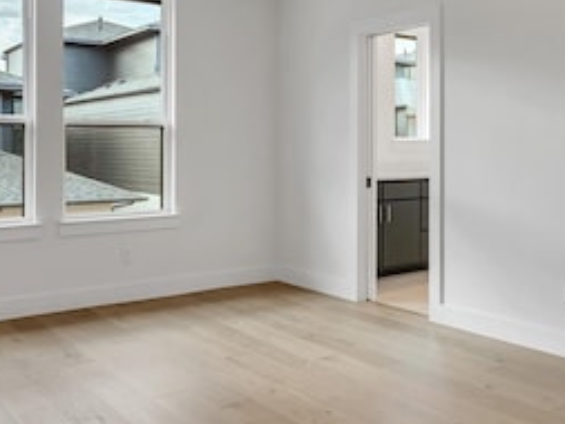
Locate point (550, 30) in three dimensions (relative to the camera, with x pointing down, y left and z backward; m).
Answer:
(-1.05, -1.54, -3.78)

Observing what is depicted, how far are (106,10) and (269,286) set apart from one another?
260 cm

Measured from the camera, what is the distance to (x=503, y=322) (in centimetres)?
416

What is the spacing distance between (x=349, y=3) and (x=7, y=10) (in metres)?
2.48

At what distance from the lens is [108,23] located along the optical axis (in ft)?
16.8

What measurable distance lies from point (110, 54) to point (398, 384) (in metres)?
3.29

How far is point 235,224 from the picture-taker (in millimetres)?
5806

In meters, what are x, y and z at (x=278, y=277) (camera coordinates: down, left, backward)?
(0.56, 0.04, -6.04)

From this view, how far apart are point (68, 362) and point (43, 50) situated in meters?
2.21

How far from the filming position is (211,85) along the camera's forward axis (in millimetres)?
5563

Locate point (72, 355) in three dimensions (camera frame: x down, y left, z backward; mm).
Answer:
(804, 1194, -3956)

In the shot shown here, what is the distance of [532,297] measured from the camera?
4.00m

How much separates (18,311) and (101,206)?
3.12 feet

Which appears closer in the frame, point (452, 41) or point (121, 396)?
point (121, 396)

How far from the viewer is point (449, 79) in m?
4.33

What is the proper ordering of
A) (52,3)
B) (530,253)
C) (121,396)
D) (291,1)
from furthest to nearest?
(291,1), (52,3), (530,253), (121,396)

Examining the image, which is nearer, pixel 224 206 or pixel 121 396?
pixel 121 396

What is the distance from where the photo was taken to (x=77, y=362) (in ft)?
12.6

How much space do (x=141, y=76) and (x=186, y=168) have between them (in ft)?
2.67

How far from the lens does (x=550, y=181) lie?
3.85 m

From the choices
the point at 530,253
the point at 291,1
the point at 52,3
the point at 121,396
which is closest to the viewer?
the point at 121,396

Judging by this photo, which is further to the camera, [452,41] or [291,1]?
[291,1]

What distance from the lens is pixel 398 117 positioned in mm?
6451
